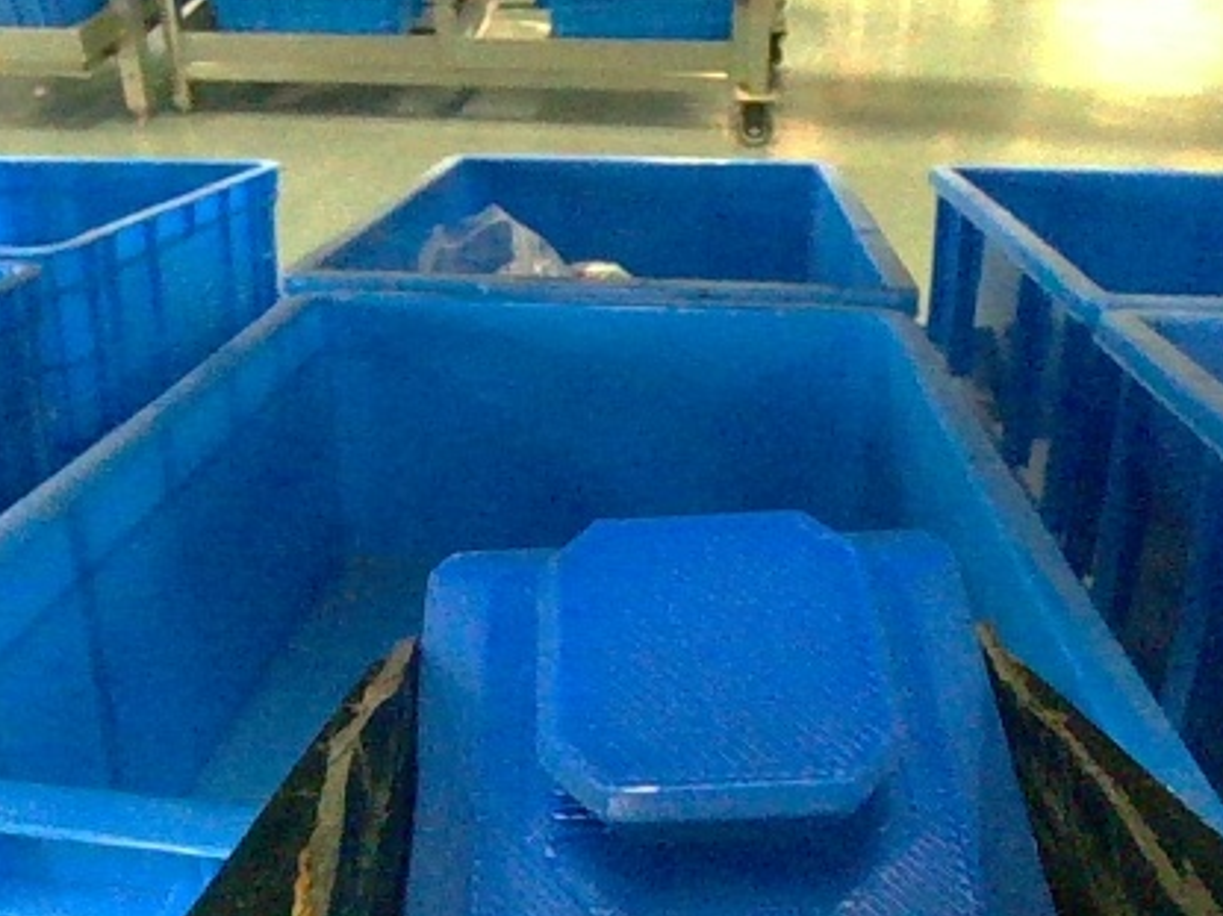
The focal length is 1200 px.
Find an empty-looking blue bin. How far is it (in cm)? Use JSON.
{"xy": [720, 808], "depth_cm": 6.5}
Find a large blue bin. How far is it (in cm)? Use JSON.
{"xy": [92, 693], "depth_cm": 40.1}
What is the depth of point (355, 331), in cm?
64.4
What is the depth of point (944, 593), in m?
0.09
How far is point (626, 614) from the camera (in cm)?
7.8
